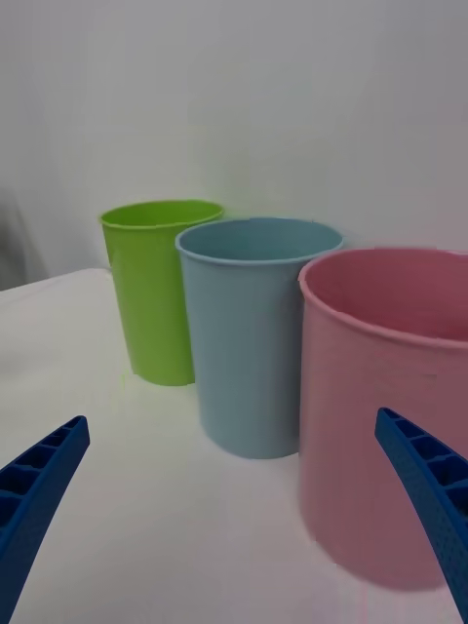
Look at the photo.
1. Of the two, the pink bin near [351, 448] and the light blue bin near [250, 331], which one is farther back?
the light blue bin
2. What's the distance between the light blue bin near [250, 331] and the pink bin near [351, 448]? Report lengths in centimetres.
12.8 centimetres
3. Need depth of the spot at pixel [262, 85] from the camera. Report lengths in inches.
16.8 inches
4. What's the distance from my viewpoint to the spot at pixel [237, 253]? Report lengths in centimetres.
44.7 centimetres
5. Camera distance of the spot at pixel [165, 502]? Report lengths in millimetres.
364 millimetres
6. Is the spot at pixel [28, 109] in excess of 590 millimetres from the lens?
yes
